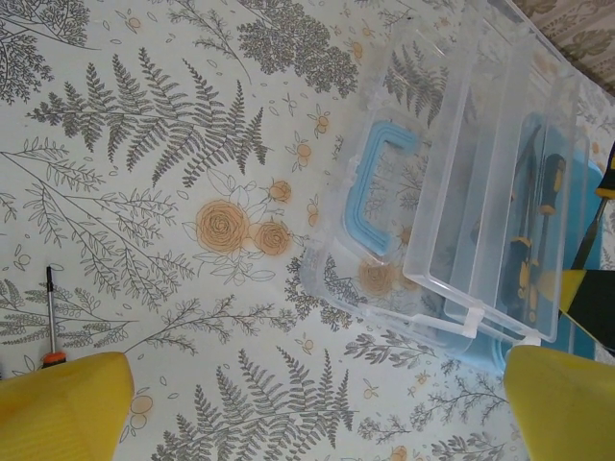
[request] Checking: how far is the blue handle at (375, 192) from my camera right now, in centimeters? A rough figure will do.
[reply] approx. 36 centimeters
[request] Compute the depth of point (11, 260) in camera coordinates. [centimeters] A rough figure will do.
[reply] approx. 22 centimeters
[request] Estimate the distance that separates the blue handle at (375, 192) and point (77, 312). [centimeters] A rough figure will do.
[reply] approx. 26 centimeters
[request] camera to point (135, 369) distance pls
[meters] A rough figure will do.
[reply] approx. 0.24 meters
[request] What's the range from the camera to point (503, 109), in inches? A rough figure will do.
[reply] approx. 11 inches
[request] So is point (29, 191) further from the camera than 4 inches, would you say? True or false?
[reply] true
